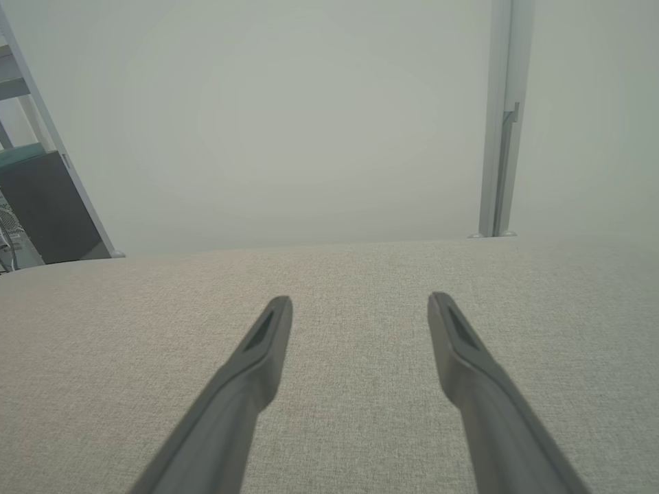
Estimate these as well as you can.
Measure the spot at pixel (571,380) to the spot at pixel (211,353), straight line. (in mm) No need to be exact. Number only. 290
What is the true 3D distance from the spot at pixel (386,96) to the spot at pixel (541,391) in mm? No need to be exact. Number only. 606
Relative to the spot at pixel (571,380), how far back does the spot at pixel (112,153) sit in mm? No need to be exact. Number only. 624
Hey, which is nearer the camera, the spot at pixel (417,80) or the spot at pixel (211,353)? spot at pixel (211,353)
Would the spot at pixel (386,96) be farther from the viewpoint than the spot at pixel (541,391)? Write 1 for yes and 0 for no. 1
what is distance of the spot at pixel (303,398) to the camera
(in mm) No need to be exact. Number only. 240
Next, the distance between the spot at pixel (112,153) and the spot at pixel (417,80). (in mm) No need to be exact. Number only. 711
